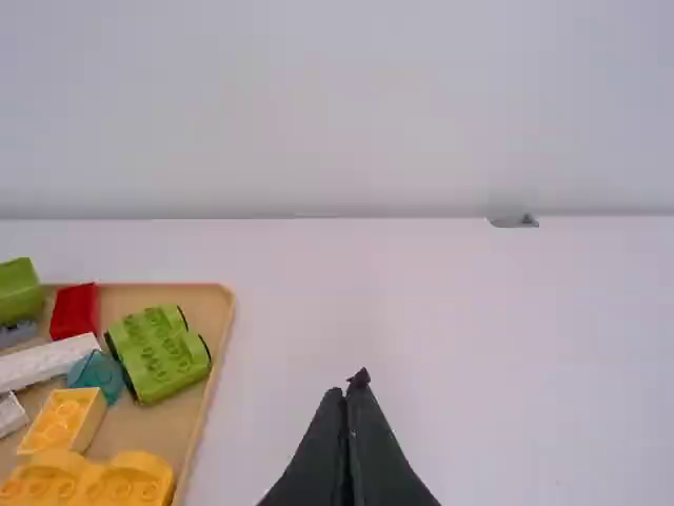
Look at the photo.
Query: In this picture, how far from the camera is the tray at column 223, row 317, in centimetres?
Result: 39.2 centimeters
Query: In this picture, how far from the camera is the surface at column 342, row 97, in centimetres?
Result: 51.2 centimeters
Query: In this picture, how far from the camera is the surface at column 616, row 305, in centimetres?
Result: 41.7 centimeters
Query: In this picture, how far from the camera is the surface at column 552, row 400, in centimetres?
Result: 32.0 centimeters
Query: In this picture, how far from the camera is the surface at column 225, row 341, in centimetres?
Result: 37.0 centimeters
